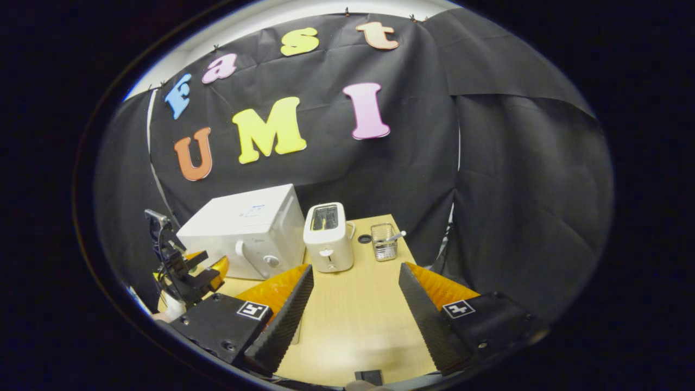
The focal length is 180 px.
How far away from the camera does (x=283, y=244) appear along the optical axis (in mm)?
453

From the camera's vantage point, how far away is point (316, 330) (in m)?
0.32

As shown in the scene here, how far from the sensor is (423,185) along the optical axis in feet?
2.82

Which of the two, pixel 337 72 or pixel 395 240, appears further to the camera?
pixel 337 72

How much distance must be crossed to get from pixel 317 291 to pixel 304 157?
25.33 inches

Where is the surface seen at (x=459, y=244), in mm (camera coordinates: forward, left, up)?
(925, -700, -317)

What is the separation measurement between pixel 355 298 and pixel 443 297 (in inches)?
16.76

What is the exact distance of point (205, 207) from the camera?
0.56 metres

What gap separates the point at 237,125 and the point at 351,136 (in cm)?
58.8

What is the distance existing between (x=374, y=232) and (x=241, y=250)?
0.42 metres

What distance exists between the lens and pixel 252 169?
0.78 metres

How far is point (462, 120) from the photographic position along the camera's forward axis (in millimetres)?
628

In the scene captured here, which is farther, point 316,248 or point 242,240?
point 316,248

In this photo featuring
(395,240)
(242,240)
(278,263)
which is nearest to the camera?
(242,240)

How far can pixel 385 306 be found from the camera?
0.38 metres

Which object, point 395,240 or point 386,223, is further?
point 386,223

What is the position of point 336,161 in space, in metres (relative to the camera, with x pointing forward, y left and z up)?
(0.787, 0.061, 0.206)

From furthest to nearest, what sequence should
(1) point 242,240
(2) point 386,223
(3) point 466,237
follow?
1. (3) point 466,237
2. (2) point 386,223
3. (1) point 242,240

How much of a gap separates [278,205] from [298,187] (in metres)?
0.35

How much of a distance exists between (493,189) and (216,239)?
106.0 cm

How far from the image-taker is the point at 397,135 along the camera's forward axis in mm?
747

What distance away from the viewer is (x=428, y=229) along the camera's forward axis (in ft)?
3.28

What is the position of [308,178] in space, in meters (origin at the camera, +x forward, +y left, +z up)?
(0.819, 0.197, 0.120)
